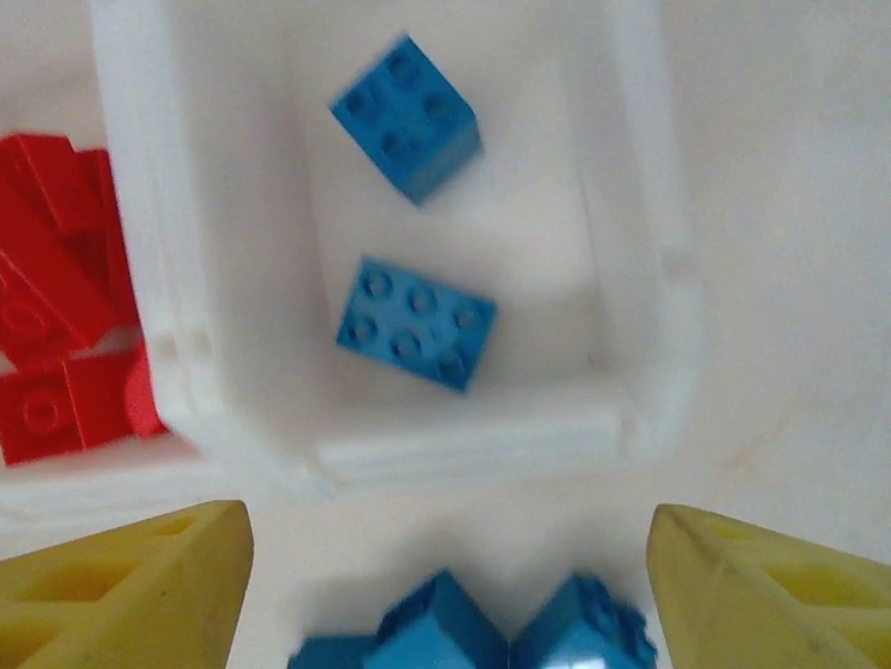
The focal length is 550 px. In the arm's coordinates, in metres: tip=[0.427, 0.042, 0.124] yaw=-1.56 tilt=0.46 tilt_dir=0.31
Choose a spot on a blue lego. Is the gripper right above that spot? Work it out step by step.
Blue lego: at (582, 627)
Spot straight below the gripper: (481, 447)
Gap right in the image ≈ 0.031 m
Gap up in the image ≈ -0.059 m
Image right, in the arm's axes = (cos(yaw), sin(yaw)) = (cos(-1.56), sin(-1.56)) = (0.011, -1.000)
Image up, in the arm's axes = (-sin(yaw), cos(yaw)) = (1.000, 0.011)
Move = gap right × image right + gap up × image up = 0.031 × (0.011, -1.000) + (-0.059) × (1.000, 0.011) = (-0.059, -0.032) m
New position = tip + move = (0.427, 0.042) + (-0.059, -0.032) = (0.368, 0.010) m
Distance to move = √((-0.059)² + (-0.032)²) = 0.067 m
Lined up (within 0.02 m)? 0.067 ≥ 0.02, so no
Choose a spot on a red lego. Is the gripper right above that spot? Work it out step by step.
Red lego: at (63, 407)
Spot straight below the gripper: (481, 447)
Gap right in the image ≈ -0.139 m
Gap up in the image ≈ 0.007 m
Image right, in the arm's axes = (cos(yaw), sin(yaw)) = (cos(-1.56), sin(-1.56)) = (0.011, -1.000)
Image up, in the arm's axes = (-sin(yaw), cos(yaw)) = (1.000, 0.011)
Move = gap right × image right + gap up × image up = -0.139 × (0.011, -1.000) + 0.007 × (1.000, 0.011) = (0.005, 0.139) m
New position = tip + move = (0.427, 0.042) + (0.005, 0.139) = (0.432, 0.181) m
Distance to move = √(0.005² + 0.139²) = 0.139 m
Lined up (within 0.02 m)? 0.139 ≥ 0.02, so no
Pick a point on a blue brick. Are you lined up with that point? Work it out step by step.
Blue brick: at (407, 117)
Spot straight below the gripper: (481, 447)
Gap right in the image ≈ -0.023 m
Gap up in the image ≈ 0.095 m
Image right, in the arm's axes = (cos(yaw), sin(yaw)) = (cos(-1.56), sin(-1.56)) = (0.011, -1.000)
Image up, in the arm's axes = (-sin(yaw), cos(yaw)) = (1.000, 0.011)
Move = gap right × image right + gap up × image up = -0.023 × (0.011, -1.000) + 0.095 × (1.000, 0.011) = (0.095, 0.024) m
New position = tip + move = (0.427, 0.042) + (0.095, 0.024) = (0.522, 0.066) m
Distance to move = √(0.095² + 0.024²) = 0.098 m
Lined up (within 0.02 m)? 0.098 ≥ 0.02, so no
